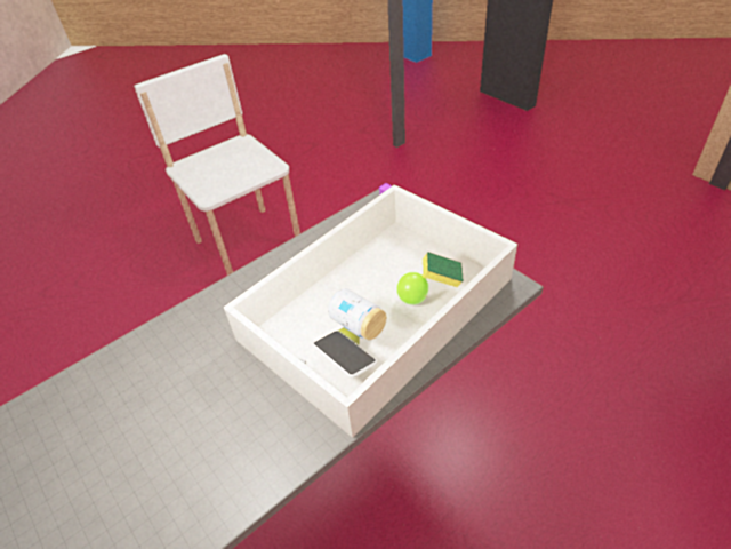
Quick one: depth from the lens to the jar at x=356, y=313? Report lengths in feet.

3.9

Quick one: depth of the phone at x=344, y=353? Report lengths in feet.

3.9

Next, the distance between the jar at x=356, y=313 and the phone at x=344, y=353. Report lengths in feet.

0.3

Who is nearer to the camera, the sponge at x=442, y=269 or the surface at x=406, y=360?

surface at x=406, y=360

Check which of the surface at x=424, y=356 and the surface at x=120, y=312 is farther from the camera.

surface at x=120, y=312

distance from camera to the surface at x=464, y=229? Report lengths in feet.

4.7

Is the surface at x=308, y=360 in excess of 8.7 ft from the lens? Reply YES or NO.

NO

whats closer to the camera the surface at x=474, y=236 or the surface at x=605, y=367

surface at x=474, y=236

